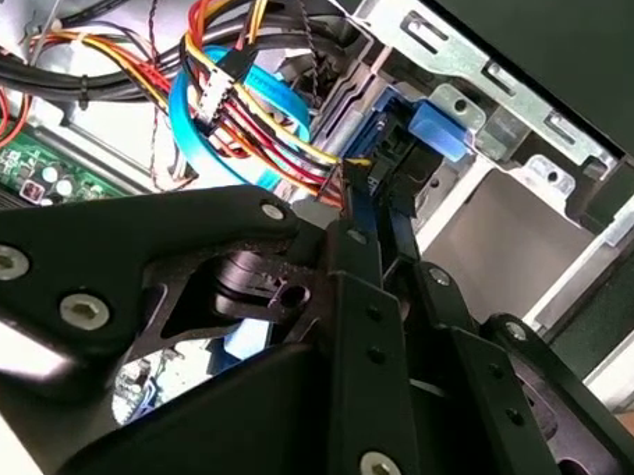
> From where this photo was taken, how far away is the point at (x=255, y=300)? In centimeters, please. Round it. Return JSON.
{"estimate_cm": 11}
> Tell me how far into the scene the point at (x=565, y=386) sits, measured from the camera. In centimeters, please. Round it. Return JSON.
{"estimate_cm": 11}
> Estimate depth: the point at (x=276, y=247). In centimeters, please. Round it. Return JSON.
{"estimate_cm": 11}
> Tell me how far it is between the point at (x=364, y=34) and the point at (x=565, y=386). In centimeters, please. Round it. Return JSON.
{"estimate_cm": 19}
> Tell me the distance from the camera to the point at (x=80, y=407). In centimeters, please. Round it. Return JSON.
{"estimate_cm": 7}
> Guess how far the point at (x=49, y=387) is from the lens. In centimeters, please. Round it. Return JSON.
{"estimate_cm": 7}
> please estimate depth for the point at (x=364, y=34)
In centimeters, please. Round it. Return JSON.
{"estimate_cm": 25}
